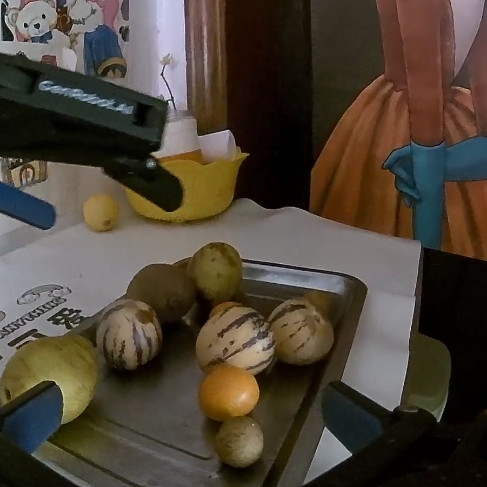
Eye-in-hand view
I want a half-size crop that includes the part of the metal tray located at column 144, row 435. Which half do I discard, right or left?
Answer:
right
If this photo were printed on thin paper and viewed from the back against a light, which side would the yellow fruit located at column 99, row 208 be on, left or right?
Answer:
right
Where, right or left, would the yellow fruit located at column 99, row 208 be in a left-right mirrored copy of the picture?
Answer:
right
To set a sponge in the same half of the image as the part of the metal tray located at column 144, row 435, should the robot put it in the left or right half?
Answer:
left
